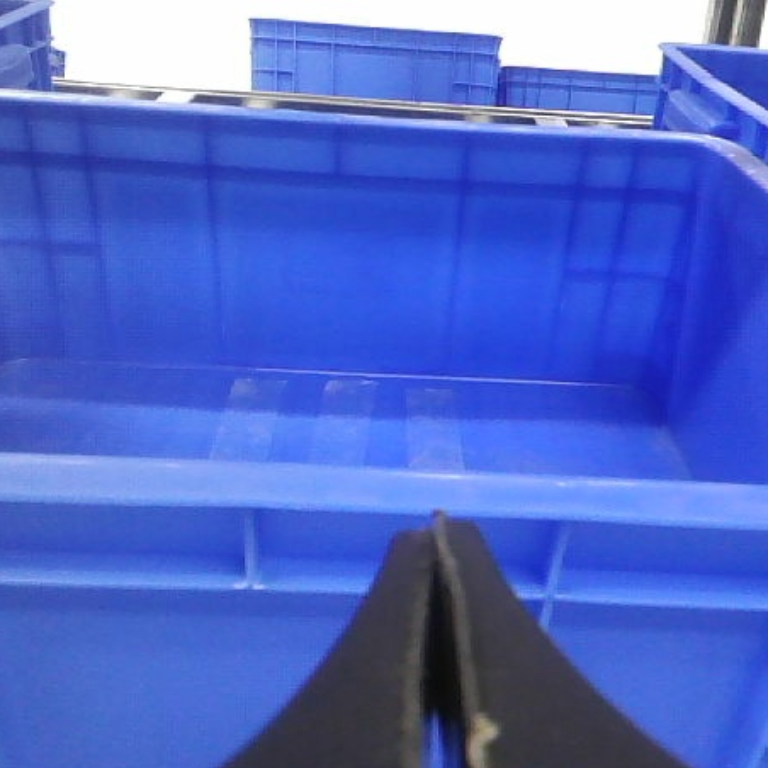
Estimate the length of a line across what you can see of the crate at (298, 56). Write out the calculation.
True span ≈ 41.5 cm
Edge pixels: (251, 53), (497, 71)
Span in pixels = √((497 − 251)² + (71 − 53)²) = 247 px
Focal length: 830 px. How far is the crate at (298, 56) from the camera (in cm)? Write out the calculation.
Distance = focal length × true span / span in pixels = 830 × 41.5 / 247 = 139.5 cm
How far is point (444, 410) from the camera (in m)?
0.49
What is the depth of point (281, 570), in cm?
19.2
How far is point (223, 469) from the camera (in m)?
0.18
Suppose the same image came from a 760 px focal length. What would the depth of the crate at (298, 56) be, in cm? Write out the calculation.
Distance = focal length × true span / span in pixels = 760 × 41.5 / 247 = 127.7 cm
